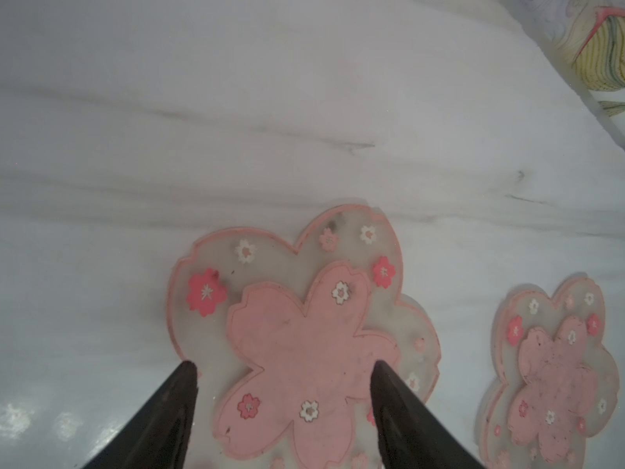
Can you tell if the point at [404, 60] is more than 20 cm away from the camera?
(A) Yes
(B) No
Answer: (B) No
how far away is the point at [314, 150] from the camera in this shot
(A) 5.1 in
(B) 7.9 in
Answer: (A) 5.1 in
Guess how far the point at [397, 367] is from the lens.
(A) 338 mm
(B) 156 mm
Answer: (B) 156 mm
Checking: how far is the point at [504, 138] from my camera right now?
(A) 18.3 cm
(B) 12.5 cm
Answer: (A) 18.3 cm
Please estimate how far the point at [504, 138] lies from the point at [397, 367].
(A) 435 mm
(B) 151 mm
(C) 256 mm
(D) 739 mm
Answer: (B) 151 mm
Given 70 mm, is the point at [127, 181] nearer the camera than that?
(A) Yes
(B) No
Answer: (B) No
